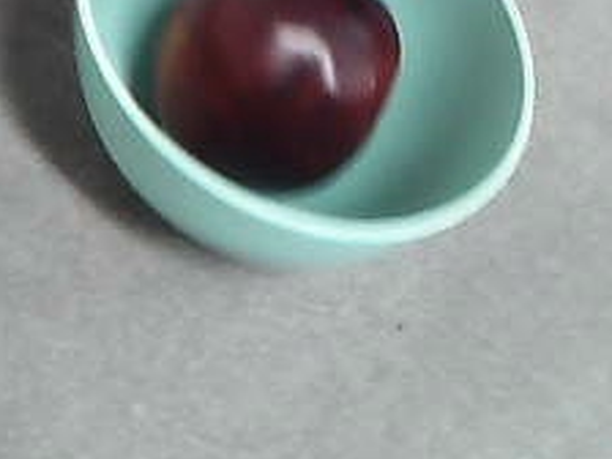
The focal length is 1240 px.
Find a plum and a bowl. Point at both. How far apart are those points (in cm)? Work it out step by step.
Plum: pixel (282, 69), depth ≈ 31.1 cm
Bowl: pixel (454, 184), depth ≈ 32.2 cm
Gap across the image ≈ 5.3 cm
Depth gap = 32.2 - 31.1 = 1.1 cm
Distance = √(gap across the image² + depth gap²) = √(5.3² + 1.1²) = 5.4 cm
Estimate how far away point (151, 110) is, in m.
0.342
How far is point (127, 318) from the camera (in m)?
0.322
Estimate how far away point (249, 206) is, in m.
0.287
